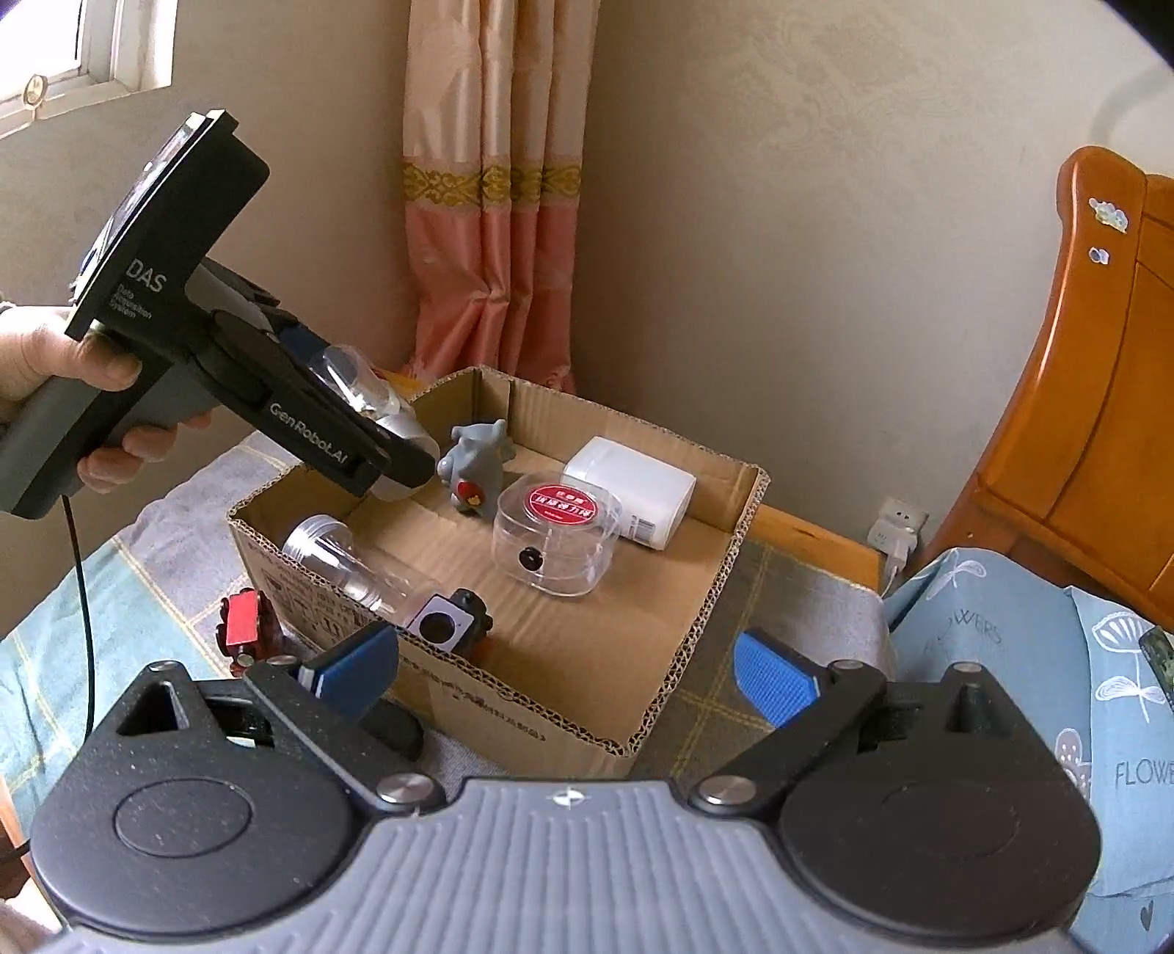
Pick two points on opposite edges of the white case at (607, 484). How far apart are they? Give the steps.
Real size: about 8.9 cm
Edges: (564, 466), (683, 516)
Apparent size = sqrt((683 - 564)^2 + (516 - 466)^2) = 129 px
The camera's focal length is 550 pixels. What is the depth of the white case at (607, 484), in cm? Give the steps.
Depth = focal length * real size / apparent size = 550 * 8.9 / 129 = 37.9 cm
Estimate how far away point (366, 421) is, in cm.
20.1
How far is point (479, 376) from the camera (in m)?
0.444
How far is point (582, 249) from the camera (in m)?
0.932
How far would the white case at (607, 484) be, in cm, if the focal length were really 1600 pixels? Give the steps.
Depth = focal length * real size / apparent size = 1600 * 8.9 / 129 = 110.4 cm
